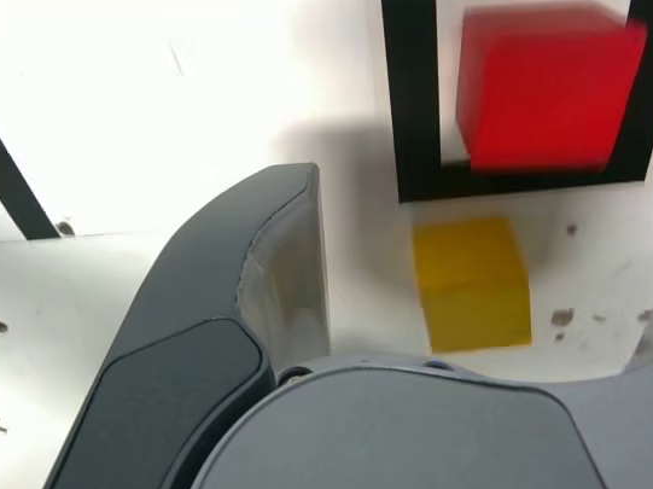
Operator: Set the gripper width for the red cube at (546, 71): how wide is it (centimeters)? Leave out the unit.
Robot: 5.0
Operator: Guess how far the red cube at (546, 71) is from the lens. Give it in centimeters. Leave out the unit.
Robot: 12.8
